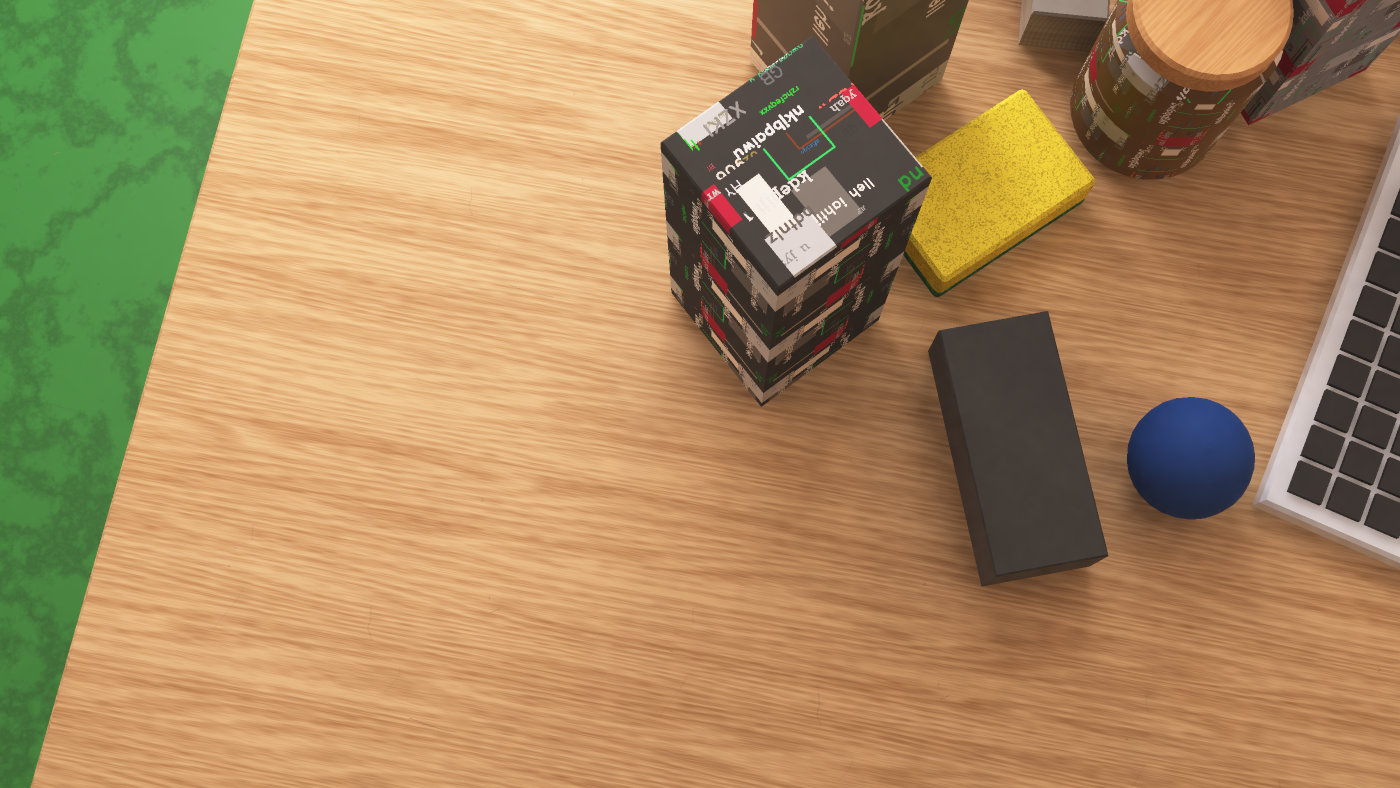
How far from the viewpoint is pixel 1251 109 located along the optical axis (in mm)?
784

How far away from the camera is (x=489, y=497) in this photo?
751 millimetres

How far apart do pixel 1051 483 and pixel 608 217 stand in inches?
9.99

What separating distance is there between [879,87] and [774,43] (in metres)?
0.056

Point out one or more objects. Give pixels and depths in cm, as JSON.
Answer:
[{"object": "box", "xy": [787, 218], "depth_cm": 58.2}]

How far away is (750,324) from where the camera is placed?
65.9cm

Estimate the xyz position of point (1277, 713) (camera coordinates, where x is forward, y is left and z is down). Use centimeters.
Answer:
(72.5, -26.8, 14.8)

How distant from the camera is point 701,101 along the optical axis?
799mm

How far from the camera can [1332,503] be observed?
2.398 ft

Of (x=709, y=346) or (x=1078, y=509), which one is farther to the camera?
(x=709, y=346)

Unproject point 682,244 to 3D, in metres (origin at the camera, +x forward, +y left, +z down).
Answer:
(0.675, 0.008, -0.065)

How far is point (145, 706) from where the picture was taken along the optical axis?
72.8 centimetres

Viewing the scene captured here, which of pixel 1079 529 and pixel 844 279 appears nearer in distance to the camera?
pixel 844 279

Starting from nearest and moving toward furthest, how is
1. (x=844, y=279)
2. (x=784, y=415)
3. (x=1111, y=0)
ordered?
(x=844, y=279) < (x=784, y=415) < (x=1111, y=0)

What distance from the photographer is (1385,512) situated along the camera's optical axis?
2.395ft

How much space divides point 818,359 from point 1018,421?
0.328 ft

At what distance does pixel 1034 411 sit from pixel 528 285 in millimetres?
253

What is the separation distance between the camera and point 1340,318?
0.755 metres
